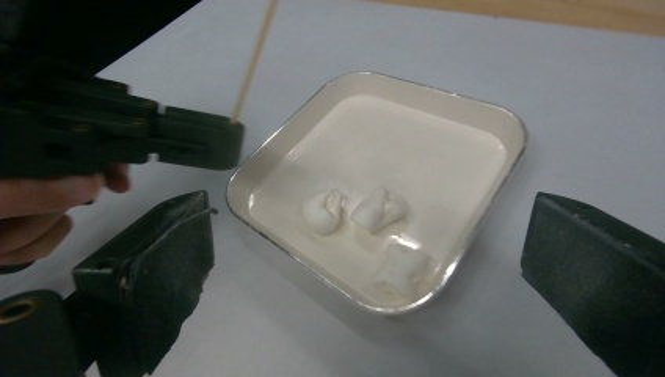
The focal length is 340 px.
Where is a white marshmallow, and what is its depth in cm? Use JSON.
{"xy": [322, 208], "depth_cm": 20.1}
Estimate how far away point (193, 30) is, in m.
0.436
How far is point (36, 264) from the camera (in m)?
0.251
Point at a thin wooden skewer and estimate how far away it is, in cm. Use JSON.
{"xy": [253, 63], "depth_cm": 35.0}
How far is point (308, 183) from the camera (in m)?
0.233
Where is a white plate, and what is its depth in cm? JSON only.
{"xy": [386, 132], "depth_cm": 24.4}
